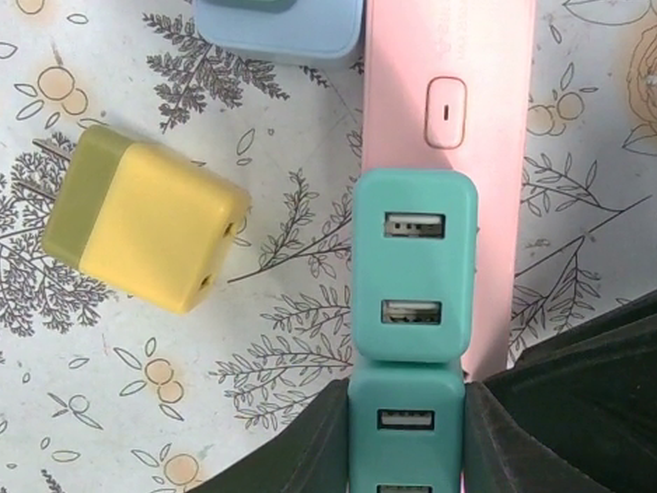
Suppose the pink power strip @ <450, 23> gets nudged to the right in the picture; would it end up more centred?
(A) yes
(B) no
(B)
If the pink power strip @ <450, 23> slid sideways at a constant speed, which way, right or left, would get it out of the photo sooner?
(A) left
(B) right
(B)
